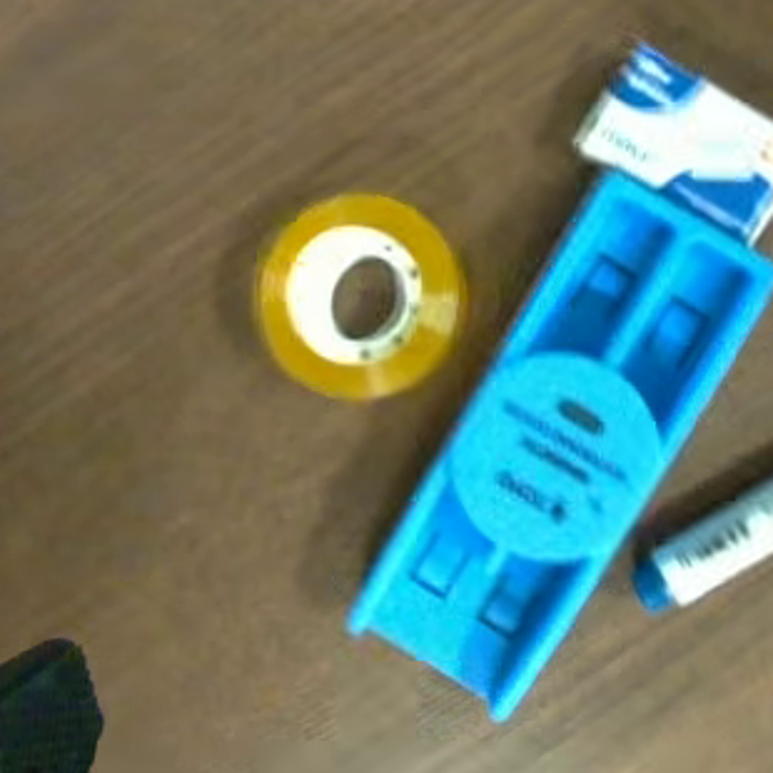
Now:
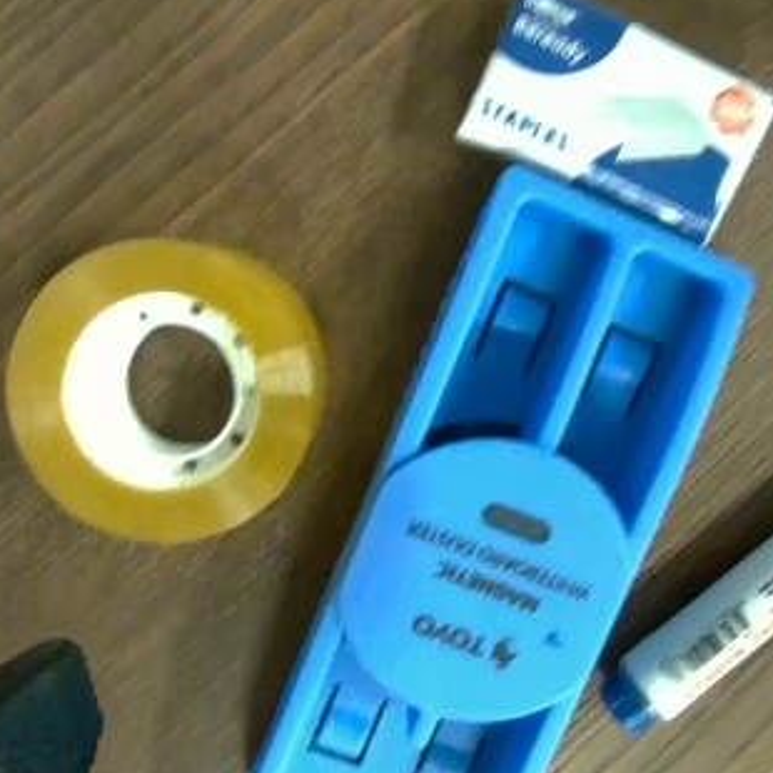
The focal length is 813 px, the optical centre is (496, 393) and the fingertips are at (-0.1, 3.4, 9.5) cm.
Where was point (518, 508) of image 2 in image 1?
[583, 406]
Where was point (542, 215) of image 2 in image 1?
[631, 211]
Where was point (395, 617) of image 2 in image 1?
[485, 469]
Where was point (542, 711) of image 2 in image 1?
[579, 560]
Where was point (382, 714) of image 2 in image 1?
[467, 561]
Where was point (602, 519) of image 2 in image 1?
[642, 425]
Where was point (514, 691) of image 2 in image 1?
[563, 542]
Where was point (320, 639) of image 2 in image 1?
[431, 483]
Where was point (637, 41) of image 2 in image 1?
[712, 97]
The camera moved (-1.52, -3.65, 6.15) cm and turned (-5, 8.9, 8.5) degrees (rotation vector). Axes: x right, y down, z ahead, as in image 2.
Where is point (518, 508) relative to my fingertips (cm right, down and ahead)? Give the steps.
Same point in image 1: (583, 406)
Lens distortion: small
With the camera's turn undone = (583, 406) rotated by (5, -8.9, -8.5) degrees = (452, 332)
Shift in y = 332 - 508 = -176 px
Pixels from centre = 332 - 393 = -61 px
Depth = (focal length * move down - pixels from centre * move ahead) / shift = (813 * (-3.65) - (-61) * 6.15) / (-176) = (-2967.45 - (-375.15)) / (-176) = -2592.3 / (-176) = 14.7 cm
Right of the camera = (x - centre x) * depth / focal length = (518 - 496) * 14.7 / 813 = 0.4 cm
Down from the camera = (y - centre y) * depth / focal length = (508 - 393) * 14.7 / 813 = 2.1 cm
From the fingertips = (right, down, depth) - fingertips = (0.4, 2.1, 14.7) - (-0.1, 3.4, 9.5) = (0.5, -1.3, 5.2) cm
Between the fingers? no
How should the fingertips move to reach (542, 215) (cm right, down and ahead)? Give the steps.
Same point in image 1: (631, 211)
Lens distortion: small
With the camera's turn undone = (631, 211) rotated by (5, -8.9, -8.5) degrees = (472, 128)
Shift in y = 128 - 215 = -87 px
Pixels from centre = 128 - 393 = -265 px
Depth = (focal length * move down - pixels from centre * move ahead) / shift = (813 * (-3.65) - (-265) * 6.15) / (-87) = (-2967.45 - (-1629.75)) / (-87) = -1337.7 / (-87) = 15.4 cm
Right of the camera = (x - centre x) * depth / focal length = (542 - 496) * 15.4 / 813 = 0.9 cm
Down from the camera = (y - centre y) * depth / focal length = (215 - 393) * 15.4 / 813 = -3.4 cm
From the fingertips = (right, down, depth) - fingertips = (0.9, -3.4, 15.4) - (-0.1, 3.4, 9.5) = (1.0, -6.8, 5.9) cm
Between the fingers? no
